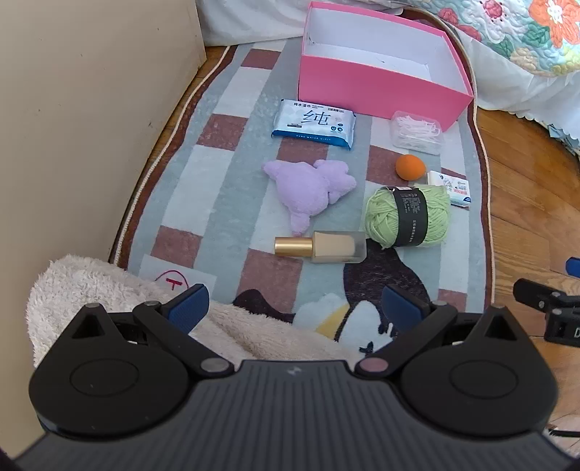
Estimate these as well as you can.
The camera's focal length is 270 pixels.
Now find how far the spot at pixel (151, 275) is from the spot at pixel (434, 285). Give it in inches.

roughly 15.2 inches

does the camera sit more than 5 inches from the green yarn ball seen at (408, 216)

yes

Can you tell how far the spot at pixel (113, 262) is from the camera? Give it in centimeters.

roughly 32.0 centimeters

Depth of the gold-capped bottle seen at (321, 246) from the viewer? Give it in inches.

roughly 12.3 inches

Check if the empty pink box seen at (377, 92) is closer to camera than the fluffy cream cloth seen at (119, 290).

no

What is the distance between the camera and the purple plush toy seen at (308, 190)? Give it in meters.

roughly 0.331 meters

